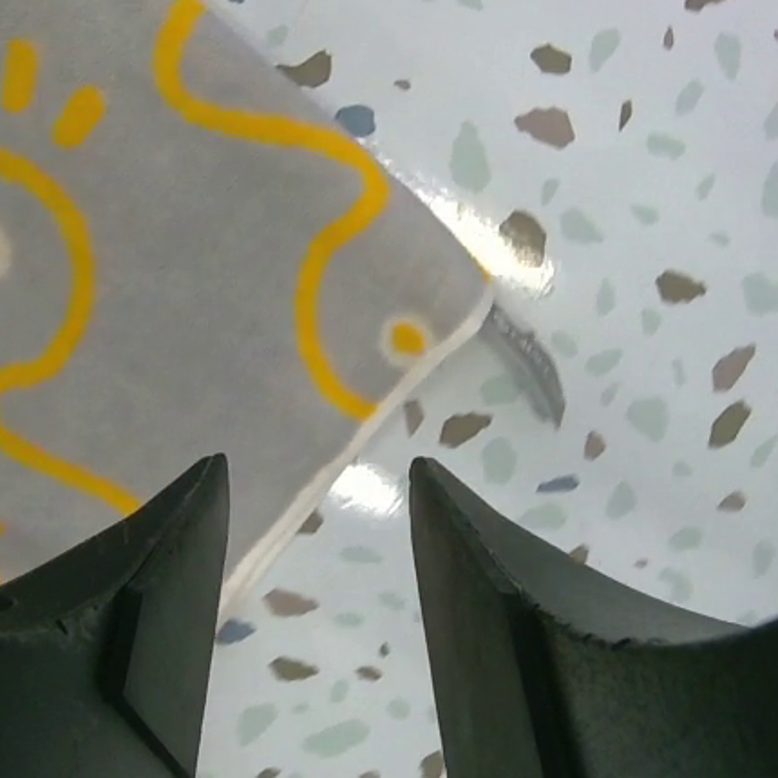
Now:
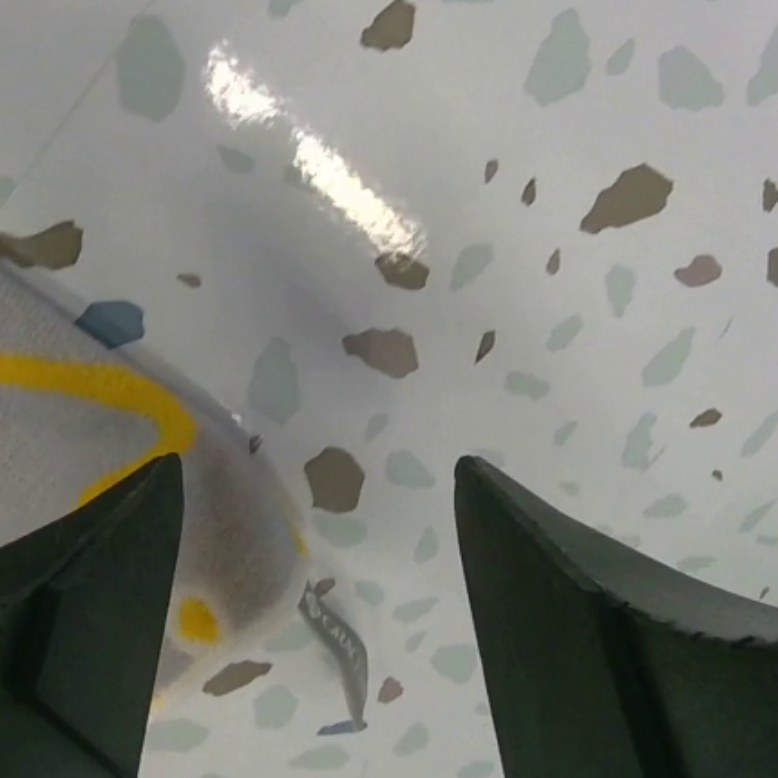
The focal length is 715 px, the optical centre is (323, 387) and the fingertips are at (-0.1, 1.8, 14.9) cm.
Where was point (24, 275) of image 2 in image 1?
[296, 90]
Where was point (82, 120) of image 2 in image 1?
out of view
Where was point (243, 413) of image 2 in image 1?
[449, 186]
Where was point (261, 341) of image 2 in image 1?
[455, 125]
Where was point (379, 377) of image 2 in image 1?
[546, 148]
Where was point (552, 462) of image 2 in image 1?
[699, 214]
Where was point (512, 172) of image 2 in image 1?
out of view
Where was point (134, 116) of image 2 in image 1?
out of view
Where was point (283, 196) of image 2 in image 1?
[460, 14]
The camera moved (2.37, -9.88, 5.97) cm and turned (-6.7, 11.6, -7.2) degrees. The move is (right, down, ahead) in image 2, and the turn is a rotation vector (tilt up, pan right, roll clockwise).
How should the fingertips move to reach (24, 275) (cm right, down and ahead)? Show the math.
In image 1: (296, 90)
Lens distortion: small
Corrected for the turn = (296, 90) rotated by (6.7, -11.6, 7.2) degrees = (189, -33)
Shift in y = -33 − 275 = -308 px
Pixels from centre = -33 − 387 = -420 px
Depth = (focal length × move down − pixels from centre × move ahead) ÷ shift = (715 × (-9.88) − (-420) × 5.97) ÷ (-308) = (-7064.2 − (-2507.4)) ÷ (-308) = -4556.8 ÷ (-308) = 14.8 cm
Right of the camera = (x − centre x) × depth ÷ focal length = (24 − 323) × 14.8 ÷ 715 = -6.2 cm
Down from the camera = (y − centre y) × depth ÷ focal length = (275 − 387) × 14.8 ÷ 715 = -2.3 cm
Offset = (right, down, depth) − fingertips = (-6.2, -2.3, 14.8) − (-0.1, 1.8, 14.9) = (-6.1, -4.1, -0.1) cm
If I closed now, would that point be between the fingertips? no
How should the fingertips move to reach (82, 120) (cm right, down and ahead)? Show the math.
In image 1: out of view, so can't triangulate
Depth by eye ≈ 13.9 cm
Right of the camera = (x − centre x) × depth ÷ focal length = (82 − 323) × 13.9 ÷ 715 = -4.7 cm
Down from the camera = (y − centre y) × depth ÷ focal length = (120 − 387) × 13.9 ÷ 715 = -5.2 cm
Offset = (right, down, depth) − fingertips = (-4.7, -5.2, 13.9) − (-0.1, 1.8, 14.9) = (-4.6, -7.0, -1.0) cm
If I closed now, would that point be between the fingertips? no
